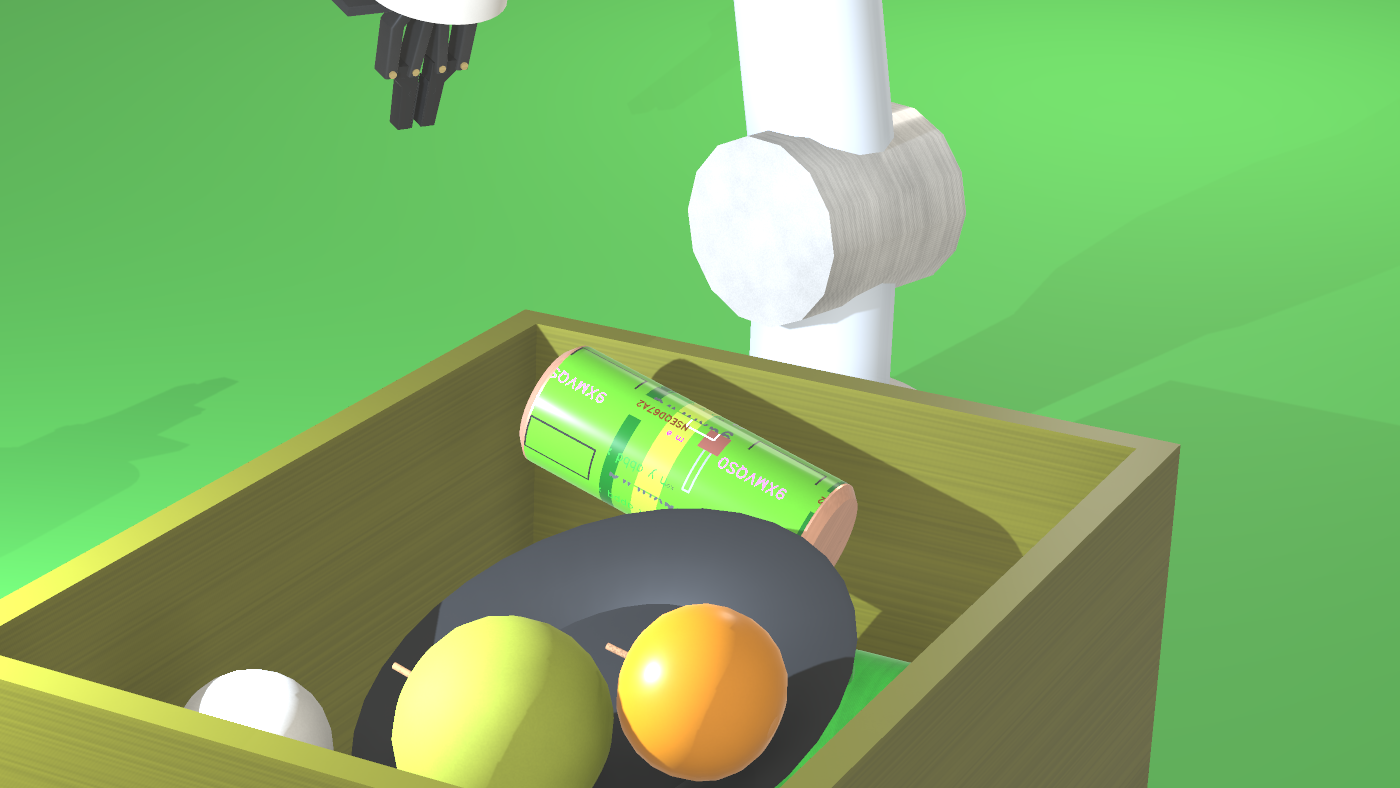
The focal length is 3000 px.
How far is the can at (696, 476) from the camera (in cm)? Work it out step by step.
True size ≈ 14.0 cm
Edge pixels: (533, 390), (841, 553)
Size in pixels = √((841 − 533)² + (553 − 390)²) = 348 px
Distance = focal length × true size / size in pixels = 3000 × 14.0 / 348 = 120.7 cm
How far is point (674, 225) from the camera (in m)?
1.99
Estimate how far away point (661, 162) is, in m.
2.13
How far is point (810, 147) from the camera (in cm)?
150.1
